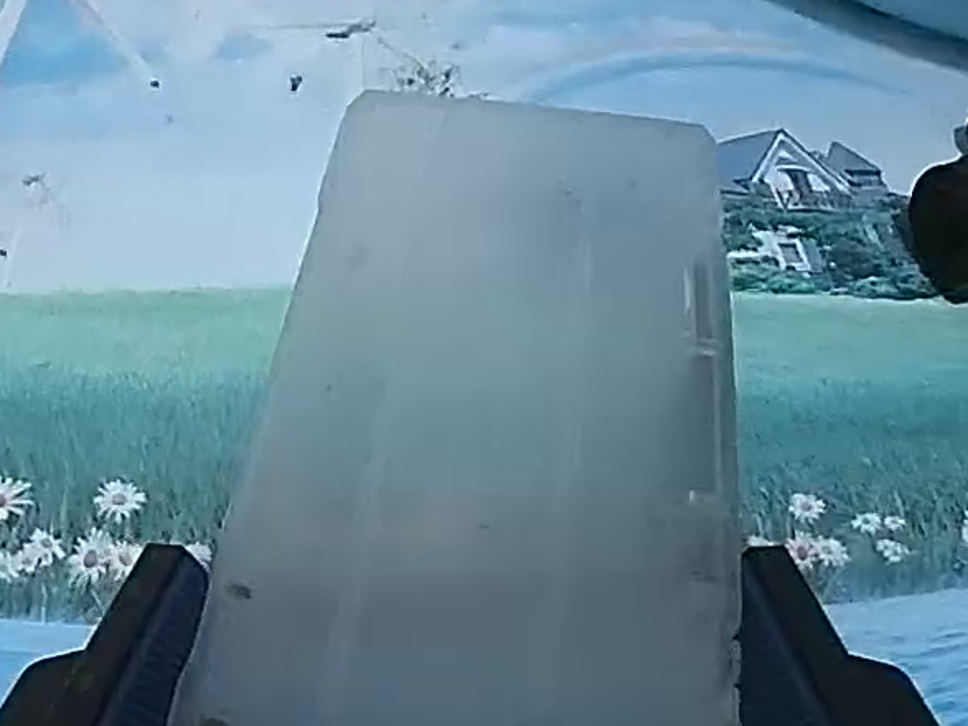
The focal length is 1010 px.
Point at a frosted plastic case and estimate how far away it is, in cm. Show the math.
Location: (487, 454)
Edge pixels: (243, 468), (743, 524)
Span in the image = √((743 − 243)² + (524 − 468)²) = 503 px
Physical span ≈ 5.8 cm
Depth = focal length × physical span ÷ span in the image = 1010 × 5.8 ÷ 503 = 11.6 cm
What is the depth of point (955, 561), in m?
0.14
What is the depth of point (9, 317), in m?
0.17
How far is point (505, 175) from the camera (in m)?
0.14
